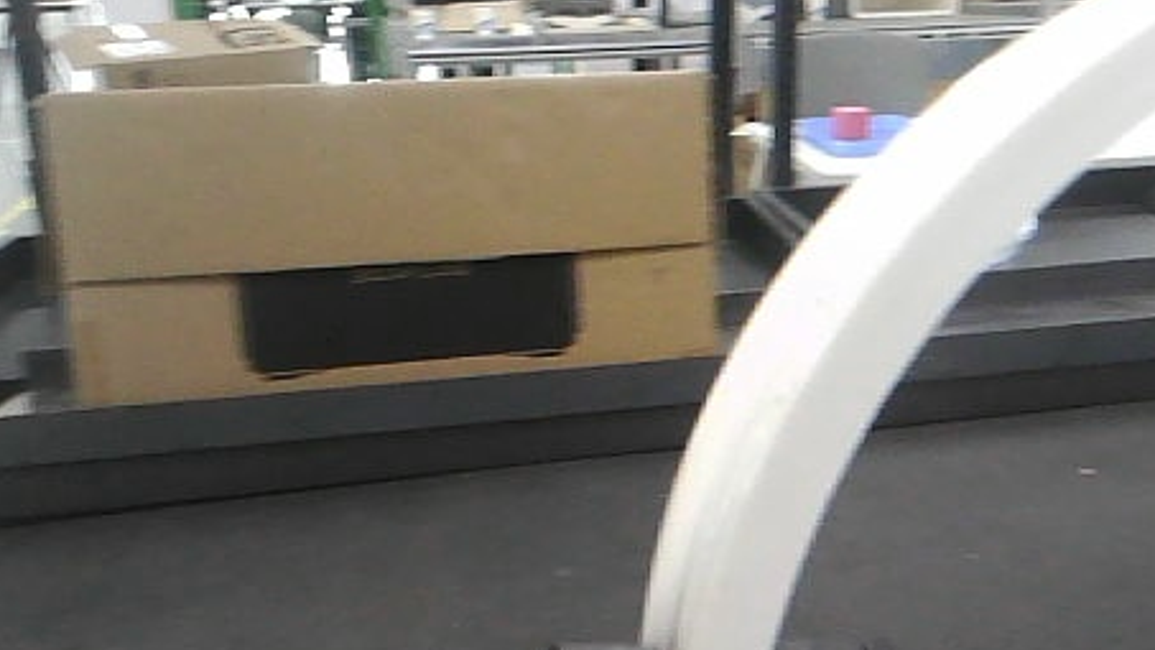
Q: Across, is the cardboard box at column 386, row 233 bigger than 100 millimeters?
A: Yes
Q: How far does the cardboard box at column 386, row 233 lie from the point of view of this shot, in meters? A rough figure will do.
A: 0.85 meters, roughly.
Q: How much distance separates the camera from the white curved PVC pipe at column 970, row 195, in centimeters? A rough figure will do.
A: Roughly 9 centimeters from the viewpoint.
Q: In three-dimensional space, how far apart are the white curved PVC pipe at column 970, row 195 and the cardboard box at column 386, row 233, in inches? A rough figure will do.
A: My estimate is 31 inches.
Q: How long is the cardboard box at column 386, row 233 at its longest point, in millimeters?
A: That's around 435 millimeters.
